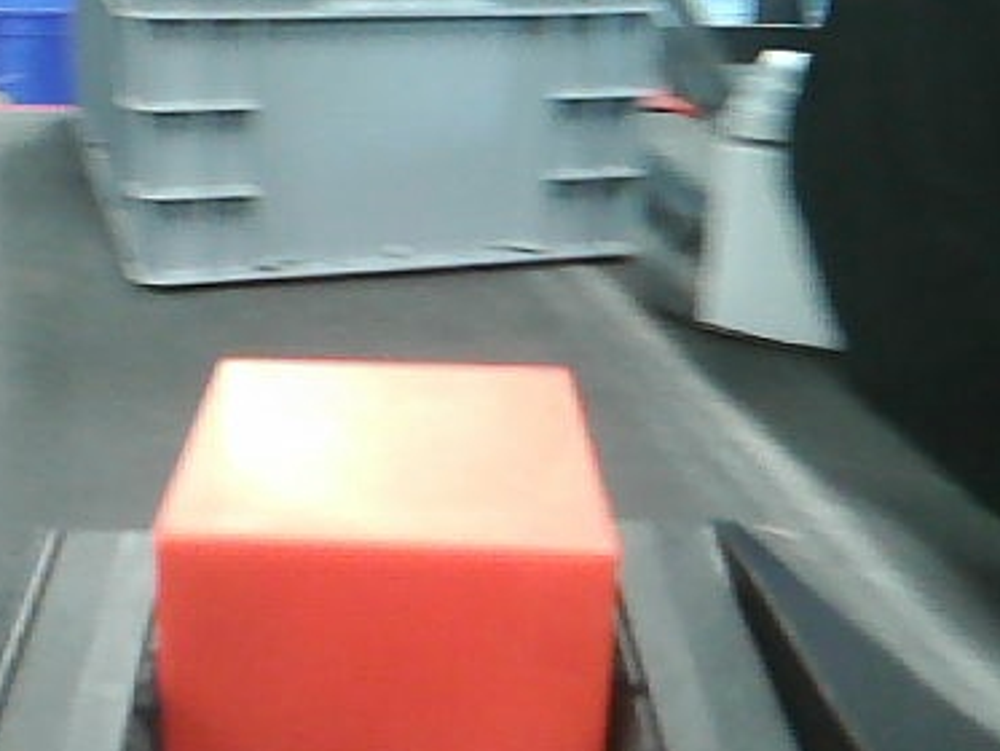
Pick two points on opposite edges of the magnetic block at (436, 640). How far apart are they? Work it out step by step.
Real size: about 3.2 cm
Edges: (160, 635), (613, 644)
Size in the image = sqrt((613 - 160)^2 + (644 - 635)^2) = 453 px
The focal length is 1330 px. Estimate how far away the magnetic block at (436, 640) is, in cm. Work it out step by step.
Depth = focal length * real size / size in the image = 1330 * 3.2 / 453 = 9.4 cm
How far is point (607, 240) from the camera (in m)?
1.033
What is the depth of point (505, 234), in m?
1.006
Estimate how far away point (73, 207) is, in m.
1.130
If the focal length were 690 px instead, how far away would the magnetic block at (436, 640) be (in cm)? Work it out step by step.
Depth = focal length * real size / size in the image = 690 * 3.2 / 453 = 4.9 cm
